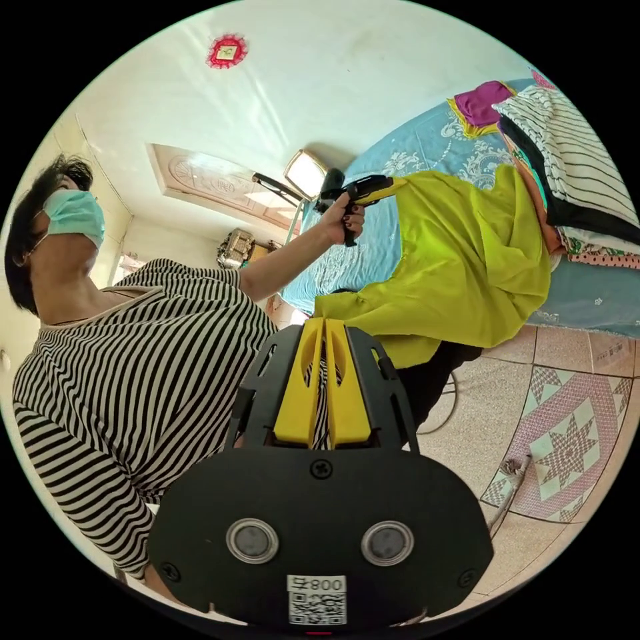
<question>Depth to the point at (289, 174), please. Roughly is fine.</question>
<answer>roughly 104 centimeters</answer>
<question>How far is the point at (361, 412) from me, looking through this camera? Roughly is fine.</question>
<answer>roughly 7 centimeters</answer>
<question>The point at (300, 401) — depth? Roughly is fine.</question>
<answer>roughly 7 centimeters</answer>
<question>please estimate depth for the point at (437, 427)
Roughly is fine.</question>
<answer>roughly 65 centimeters</answer>
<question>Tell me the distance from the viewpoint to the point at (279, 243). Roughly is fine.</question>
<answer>roughly 236 centimeters</answer>
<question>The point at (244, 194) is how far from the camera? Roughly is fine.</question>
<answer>roughly 150 centimeters</answer>
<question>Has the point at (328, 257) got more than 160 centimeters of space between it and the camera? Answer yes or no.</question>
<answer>no</answer>
